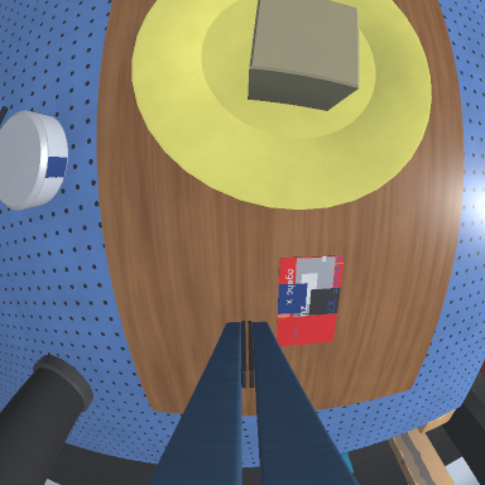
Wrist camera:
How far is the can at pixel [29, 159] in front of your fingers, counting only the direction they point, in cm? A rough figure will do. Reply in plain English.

Moving straight along its axis, the tool tip reaches the level of the can at pixel [29, 159] after 7 centimetres.

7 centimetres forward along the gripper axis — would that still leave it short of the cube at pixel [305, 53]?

no

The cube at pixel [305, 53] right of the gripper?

yes

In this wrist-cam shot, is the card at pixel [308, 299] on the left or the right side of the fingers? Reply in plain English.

From the hand's current position, the card at pixel [308, 299] is to the right.

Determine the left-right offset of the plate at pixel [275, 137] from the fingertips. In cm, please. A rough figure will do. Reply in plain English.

I need to move sideways to line up with the plate at pixel [275, 137], and the move is 2 centimetres to the right.

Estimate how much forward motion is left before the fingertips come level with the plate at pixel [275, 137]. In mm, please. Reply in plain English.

Projected onto the approach axis, the distance from the fingertips to the plate at pixel [275, 137] comes to 96 millimetres.

